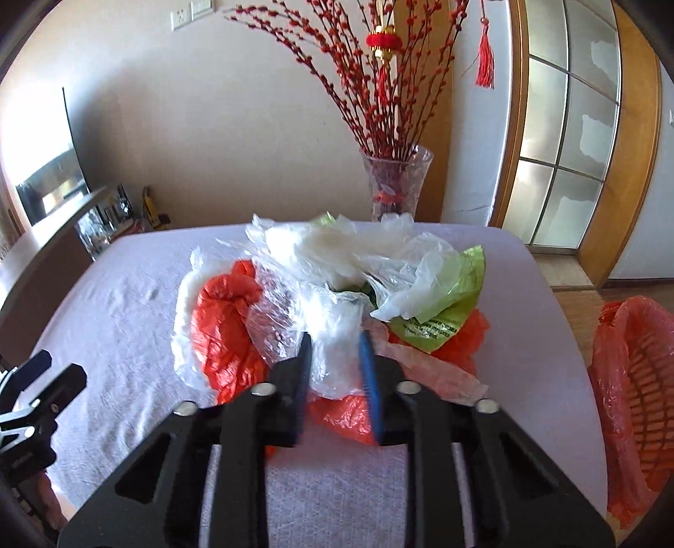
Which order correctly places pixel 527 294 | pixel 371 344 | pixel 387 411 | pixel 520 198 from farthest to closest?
1. pixel 520 198
2. pixel 527 294
3. pixel 371 344
4. pixel 387 411

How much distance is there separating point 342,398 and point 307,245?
83 mm

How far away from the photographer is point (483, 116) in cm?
59.4

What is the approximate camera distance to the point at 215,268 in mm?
199

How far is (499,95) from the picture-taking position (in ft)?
1.750

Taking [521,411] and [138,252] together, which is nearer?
[521,411]

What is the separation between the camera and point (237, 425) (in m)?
0.059

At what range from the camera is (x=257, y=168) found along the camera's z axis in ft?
2.645

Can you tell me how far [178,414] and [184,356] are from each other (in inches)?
5.07

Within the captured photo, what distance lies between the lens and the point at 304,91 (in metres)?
0.621

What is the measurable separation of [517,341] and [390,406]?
0.176 m

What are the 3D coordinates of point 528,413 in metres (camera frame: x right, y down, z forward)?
(0.140, 0.102, 0.131)

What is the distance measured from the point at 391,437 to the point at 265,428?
1.46 inches

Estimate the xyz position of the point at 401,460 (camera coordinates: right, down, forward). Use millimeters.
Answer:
(40, 115, 128)

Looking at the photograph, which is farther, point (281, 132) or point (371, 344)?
point (281, 132)

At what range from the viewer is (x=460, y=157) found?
706 millimetres

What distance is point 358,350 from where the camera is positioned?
0.378ft

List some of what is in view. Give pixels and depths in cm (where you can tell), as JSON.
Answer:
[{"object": "red bag", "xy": [636, 375]}, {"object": "clear plastic bag", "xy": [333, 342]}, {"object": "glazed wooden door", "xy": [569, 127]}, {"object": "lilac-covered table", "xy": [127, 312], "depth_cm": 23.4}]
